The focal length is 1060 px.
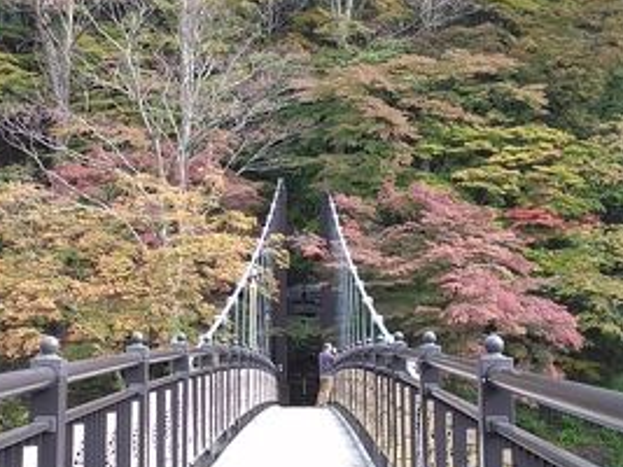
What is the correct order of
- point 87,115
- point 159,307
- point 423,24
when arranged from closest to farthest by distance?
point 159,307 < point 87,115 < point 423,24

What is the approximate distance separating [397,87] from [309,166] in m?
3.37

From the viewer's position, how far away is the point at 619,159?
66.6 ft

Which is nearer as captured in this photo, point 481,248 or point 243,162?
point 481,248

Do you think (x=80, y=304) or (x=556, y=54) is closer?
(x=80, y=304)

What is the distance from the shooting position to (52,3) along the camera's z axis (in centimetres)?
2087

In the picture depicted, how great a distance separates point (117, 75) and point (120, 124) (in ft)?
3.26

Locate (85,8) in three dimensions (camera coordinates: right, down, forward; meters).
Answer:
(-4.67, -4.64, 21.57)

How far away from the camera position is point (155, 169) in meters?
18.8

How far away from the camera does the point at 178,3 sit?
69.4 ft

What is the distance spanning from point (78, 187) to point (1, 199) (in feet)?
8.61

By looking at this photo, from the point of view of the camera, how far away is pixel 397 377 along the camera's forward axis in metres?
6.45

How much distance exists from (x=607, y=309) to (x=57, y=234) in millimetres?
9043

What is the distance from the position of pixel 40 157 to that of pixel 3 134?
3.55ft

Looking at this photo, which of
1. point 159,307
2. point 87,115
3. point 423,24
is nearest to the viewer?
point 159,307

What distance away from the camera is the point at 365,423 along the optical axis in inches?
387

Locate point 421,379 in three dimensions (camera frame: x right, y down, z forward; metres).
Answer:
(0.54, 0.72, 5.34)

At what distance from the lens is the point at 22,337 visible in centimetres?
1473

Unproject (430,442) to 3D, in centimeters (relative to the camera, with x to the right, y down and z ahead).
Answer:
(56, 99, 513)

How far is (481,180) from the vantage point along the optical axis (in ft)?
65.0

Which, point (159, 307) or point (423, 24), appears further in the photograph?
point (423, 24)

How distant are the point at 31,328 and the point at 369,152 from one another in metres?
8.76

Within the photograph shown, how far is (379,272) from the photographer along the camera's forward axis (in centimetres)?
1760
